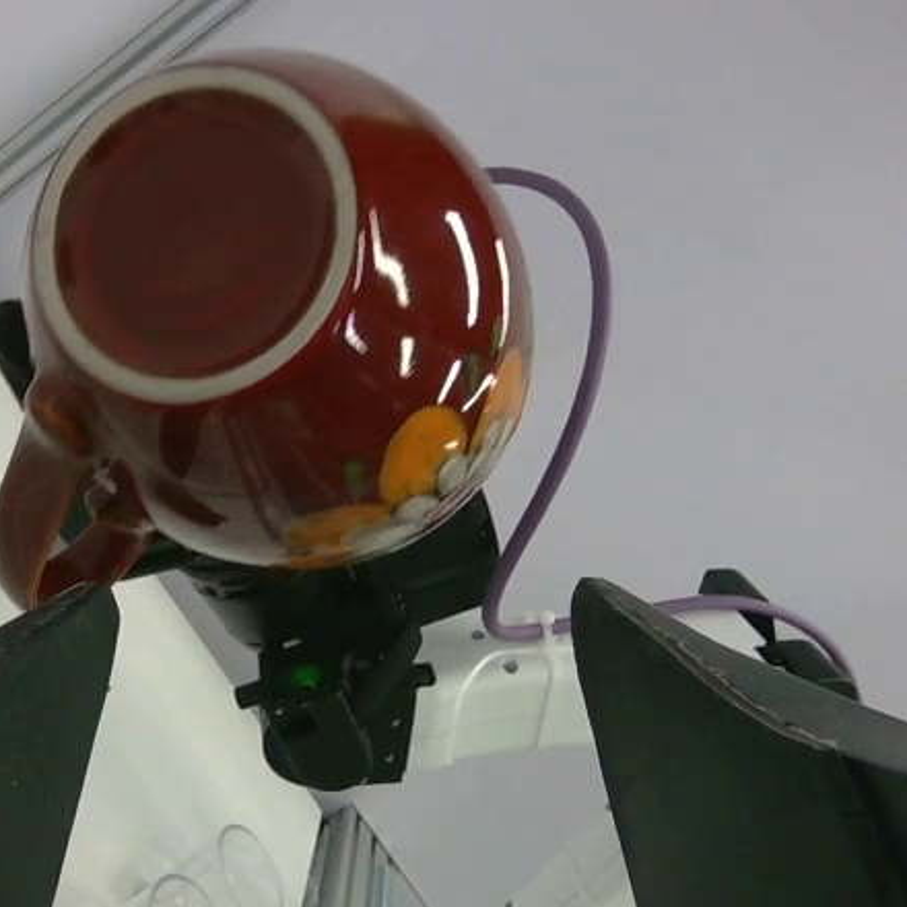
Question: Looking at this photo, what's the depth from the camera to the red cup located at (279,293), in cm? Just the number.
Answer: 12

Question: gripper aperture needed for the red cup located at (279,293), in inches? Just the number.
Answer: 4

